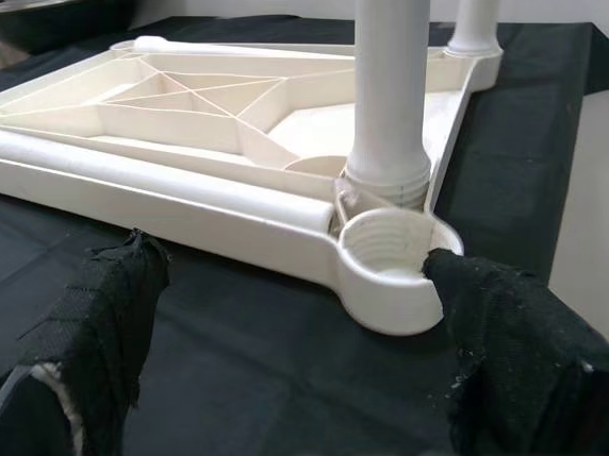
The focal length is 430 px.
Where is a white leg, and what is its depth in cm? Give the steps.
Location: (388, 163)
Edge pixels: (357, 76), (425, 77)
Size in pixels = √((425 - 357)² + (77 - 76)²) = 68 px
Physical size ≈ 3.3 cm
Depth = focal length × physical size / size in pixels = 430 × 3.3 / 68 = 20.9 cm
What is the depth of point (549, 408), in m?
0.062
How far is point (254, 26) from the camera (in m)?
0.767
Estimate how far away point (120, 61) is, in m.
0.565
